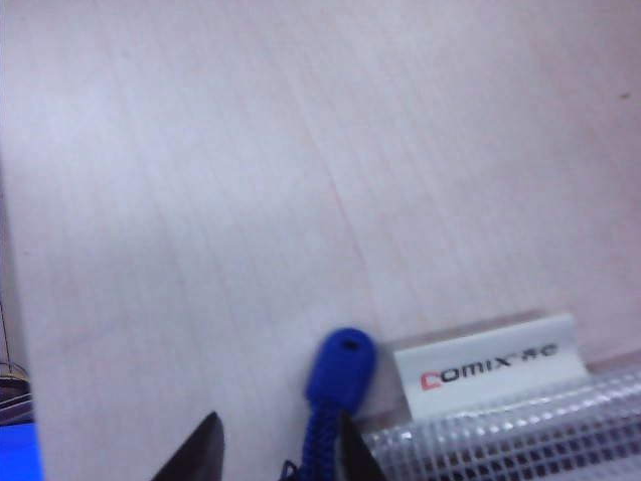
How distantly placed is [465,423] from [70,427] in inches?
4.47

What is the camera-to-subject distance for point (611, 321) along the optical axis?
0.359ft

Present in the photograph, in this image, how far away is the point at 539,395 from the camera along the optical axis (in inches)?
4.32

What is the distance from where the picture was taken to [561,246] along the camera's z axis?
0.380 ft

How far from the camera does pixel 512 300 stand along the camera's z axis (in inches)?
4.56

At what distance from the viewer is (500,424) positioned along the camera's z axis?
11.0 cm

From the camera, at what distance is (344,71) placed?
142 millimetres

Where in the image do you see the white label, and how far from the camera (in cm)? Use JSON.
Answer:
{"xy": [491, 366], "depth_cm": 11.4}

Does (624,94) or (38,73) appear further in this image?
(38,73)

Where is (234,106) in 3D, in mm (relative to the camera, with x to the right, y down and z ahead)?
(-28, -44, 149)

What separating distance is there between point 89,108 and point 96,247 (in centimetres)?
5.2

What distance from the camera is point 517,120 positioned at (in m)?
0.126

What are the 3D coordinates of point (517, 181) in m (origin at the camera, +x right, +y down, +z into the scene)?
(0.053, -0.016, 0.122)

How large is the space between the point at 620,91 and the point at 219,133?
11.5cm

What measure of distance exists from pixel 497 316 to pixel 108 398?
0.113 meters

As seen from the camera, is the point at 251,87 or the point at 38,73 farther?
the point at 38,73

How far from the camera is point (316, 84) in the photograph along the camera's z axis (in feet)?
0.470

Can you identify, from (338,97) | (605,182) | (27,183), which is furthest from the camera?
(27,183)
